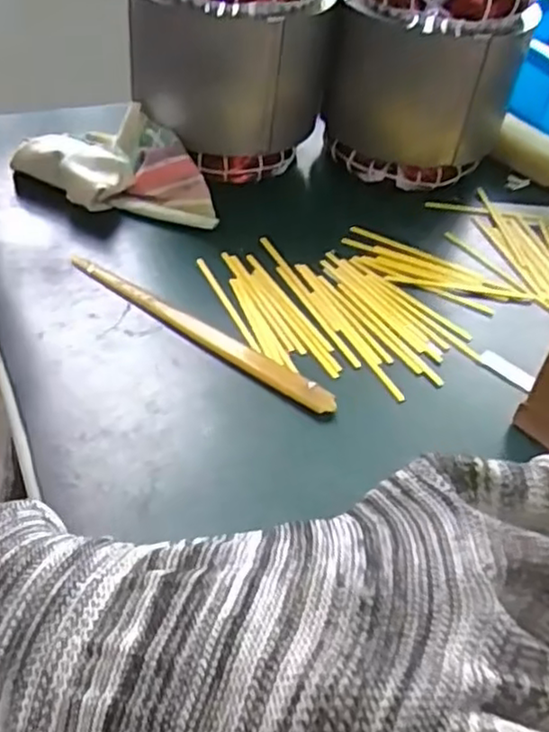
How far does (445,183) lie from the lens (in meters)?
0.602

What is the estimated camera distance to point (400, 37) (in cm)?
53.1

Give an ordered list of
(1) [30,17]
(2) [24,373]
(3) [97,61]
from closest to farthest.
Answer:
(2) [24,373] < (1) [30,17] < (3) [97,61]

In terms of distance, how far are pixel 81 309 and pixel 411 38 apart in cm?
31.6

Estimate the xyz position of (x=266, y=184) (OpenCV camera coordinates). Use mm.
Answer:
(-7, -153, 594)

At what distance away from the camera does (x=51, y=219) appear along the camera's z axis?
527 millimetres

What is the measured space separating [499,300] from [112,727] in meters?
0.451

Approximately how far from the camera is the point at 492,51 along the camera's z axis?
528mm

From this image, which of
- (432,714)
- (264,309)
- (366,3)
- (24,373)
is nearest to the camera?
(432,714)

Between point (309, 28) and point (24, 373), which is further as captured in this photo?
point (309, 28)

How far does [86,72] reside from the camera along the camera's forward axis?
1398 mm

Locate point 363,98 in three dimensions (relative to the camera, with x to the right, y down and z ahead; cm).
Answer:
(7.0, -21.1, 56.2)

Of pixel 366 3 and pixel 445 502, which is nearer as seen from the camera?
pixel 445 502

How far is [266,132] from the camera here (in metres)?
0.547

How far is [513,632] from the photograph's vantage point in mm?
122

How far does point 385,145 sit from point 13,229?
30.3 centimetres

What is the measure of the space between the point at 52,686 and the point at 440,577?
7.3 cm

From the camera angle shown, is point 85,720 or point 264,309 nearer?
point 85,720

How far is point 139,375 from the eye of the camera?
16.53 inches

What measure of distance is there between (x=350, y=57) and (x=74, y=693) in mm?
526

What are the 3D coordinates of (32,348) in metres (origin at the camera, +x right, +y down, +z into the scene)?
(-0.148, -0.010, 0.424)

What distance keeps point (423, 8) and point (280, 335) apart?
26.6 centimetres

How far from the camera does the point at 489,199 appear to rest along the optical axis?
0.603 metres
